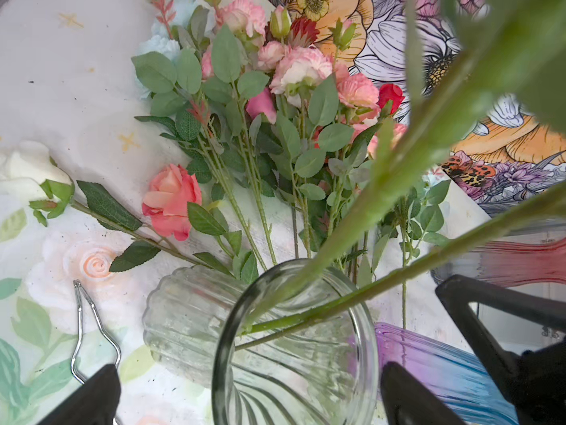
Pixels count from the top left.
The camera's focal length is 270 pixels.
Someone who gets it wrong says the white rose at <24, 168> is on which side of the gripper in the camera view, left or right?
right

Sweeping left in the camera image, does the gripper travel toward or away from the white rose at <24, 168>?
toward

